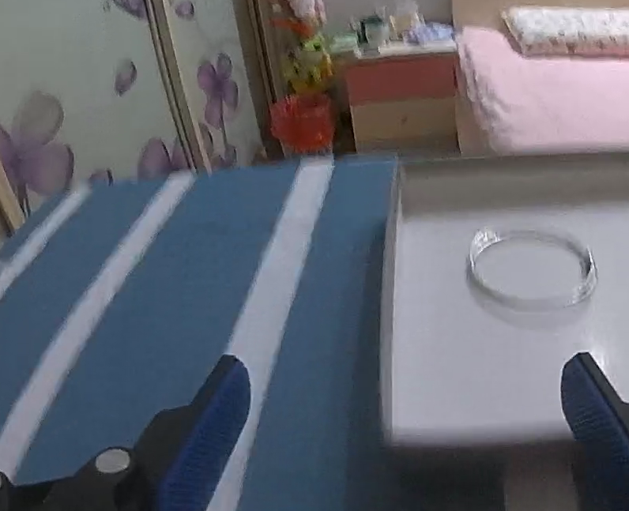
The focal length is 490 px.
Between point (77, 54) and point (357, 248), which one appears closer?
point (357, 248)

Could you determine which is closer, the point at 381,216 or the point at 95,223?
the point at 381,216

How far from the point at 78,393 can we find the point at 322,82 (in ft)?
6.266

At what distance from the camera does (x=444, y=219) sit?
0.983 ft

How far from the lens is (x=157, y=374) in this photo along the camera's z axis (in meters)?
0.245

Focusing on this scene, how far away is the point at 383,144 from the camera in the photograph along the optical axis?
196.5 cm

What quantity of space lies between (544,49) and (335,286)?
5.247 feet

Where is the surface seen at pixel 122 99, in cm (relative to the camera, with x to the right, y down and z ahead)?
(-53.1, -40.3, 118.7)

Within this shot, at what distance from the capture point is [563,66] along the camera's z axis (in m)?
1.358

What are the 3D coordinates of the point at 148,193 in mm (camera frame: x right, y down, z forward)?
(-154, -54, 427)

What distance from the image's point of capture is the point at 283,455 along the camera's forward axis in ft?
0.633

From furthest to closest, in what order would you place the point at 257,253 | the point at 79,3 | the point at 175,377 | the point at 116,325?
the point at 79,3
the point at 257,253
the point at 116,325
the point at 175,377

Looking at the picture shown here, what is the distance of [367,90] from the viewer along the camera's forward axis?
184.0cm

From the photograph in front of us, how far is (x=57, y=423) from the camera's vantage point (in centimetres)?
22.6

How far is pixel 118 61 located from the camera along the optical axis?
3.784 feet

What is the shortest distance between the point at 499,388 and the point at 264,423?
10.5cm

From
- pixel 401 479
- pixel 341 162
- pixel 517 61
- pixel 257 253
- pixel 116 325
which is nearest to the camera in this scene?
pixel 401 479

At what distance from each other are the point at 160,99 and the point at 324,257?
1259 millimetres

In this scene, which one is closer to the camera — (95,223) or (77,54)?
(95,223)

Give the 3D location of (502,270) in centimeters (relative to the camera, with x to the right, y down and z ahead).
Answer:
(10.3, 0.9, 25.3)

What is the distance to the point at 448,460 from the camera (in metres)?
0.152

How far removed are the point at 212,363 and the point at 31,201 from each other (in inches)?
32.81

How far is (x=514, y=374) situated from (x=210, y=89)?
5.427ft
